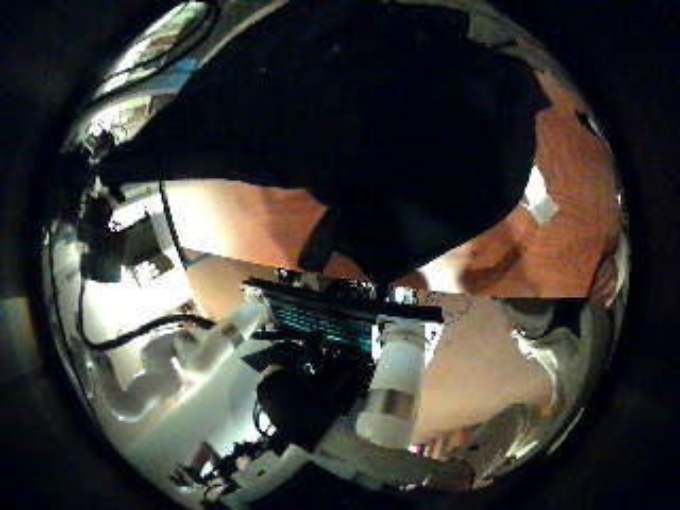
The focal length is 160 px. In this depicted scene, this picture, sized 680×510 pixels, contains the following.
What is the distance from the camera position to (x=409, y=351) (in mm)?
253

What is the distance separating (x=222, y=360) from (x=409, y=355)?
0.46 metres

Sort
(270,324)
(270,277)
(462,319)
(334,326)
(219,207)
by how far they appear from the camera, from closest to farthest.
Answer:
1. (219,207)
2. (334,326)
3. (270,324)
4. (462,319)
5. (270,277)

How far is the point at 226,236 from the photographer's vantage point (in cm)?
34.3

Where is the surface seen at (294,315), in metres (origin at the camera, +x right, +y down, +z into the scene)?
(-0.117, 0.188, 0.440)

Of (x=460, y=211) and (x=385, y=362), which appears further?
(x=385, y=362)

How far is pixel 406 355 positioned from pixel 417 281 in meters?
0.17

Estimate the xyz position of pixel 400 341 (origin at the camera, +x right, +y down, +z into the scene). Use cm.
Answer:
(13.1, 18.0, 27.9)

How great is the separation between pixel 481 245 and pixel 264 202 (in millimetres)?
304

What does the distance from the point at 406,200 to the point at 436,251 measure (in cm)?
6.0

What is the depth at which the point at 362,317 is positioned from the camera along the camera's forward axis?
0.33m

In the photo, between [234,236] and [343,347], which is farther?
[343,347]

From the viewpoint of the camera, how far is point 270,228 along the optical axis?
26.1 centimetres

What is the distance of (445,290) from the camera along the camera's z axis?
0.17 meters

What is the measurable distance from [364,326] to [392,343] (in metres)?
0.07

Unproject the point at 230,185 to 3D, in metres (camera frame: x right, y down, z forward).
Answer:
(-0.204, -0.128, 0.267)

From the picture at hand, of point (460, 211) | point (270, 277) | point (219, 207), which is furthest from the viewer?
point (270, 277)

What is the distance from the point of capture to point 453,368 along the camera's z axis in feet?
3.60

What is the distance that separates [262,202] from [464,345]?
5.427 feet

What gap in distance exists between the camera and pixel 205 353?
29.4 centimetres

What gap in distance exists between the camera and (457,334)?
0.97 meters

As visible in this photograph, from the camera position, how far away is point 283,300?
1.411ft

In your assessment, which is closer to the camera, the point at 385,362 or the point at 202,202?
the point at 385,362
